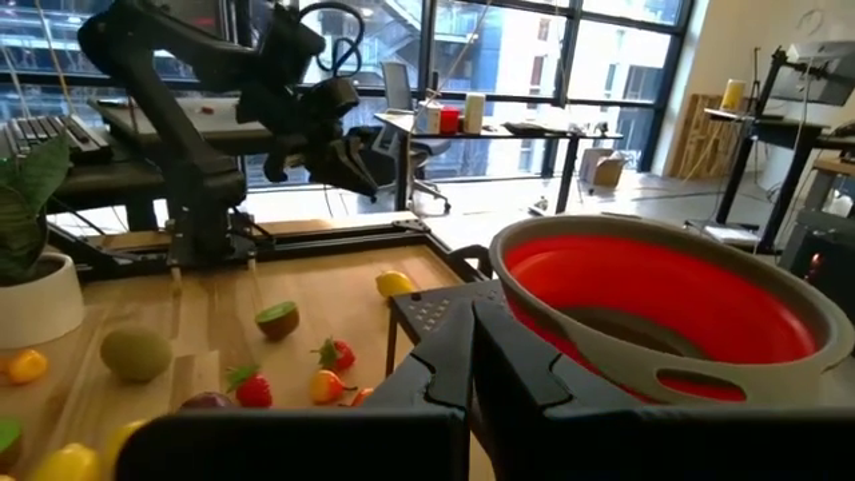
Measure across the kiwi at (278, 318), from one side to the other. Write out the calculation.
Real size ≈ 4.0 cm
Opposite edges: (272, 306), (287, 334)
Size in the image = √((287 - 272)² + (334 - 306)²) = 32 px
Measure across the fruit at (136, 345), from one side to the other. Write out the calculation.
Real size ≈ 5.5 cm
Opposite edges: (136, 326), (136, 381)
Size in the image = 381 - 326 = 55 px
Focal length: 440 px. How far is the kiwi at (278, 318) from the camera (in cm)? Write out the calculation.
Distance from the camera = focal length · real size / size in the image = 440 · 4.0 / 32 = 55.0 cm
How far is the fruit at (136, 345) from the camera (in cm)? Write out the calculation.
Distance from the camera = focal length · real size / size in the image = 440 · 5.5 / 55 = 44.0 cm
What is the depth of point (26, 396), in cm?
41.5
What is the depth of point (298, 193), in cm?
359.4
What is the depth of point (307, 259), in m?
0.733
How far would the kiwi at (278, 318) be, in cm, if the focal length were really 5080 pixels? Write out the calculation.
Distance from the camera = focal length · real size / size in the image = 5080 · 4.0 / 32 = 635.0 cm
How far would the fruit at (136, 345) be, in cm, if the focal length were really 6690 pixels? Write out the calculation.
Distance from the camera = focal length · real size / size in the image = 6690 · 5.5 / 55 = 669.0 cm
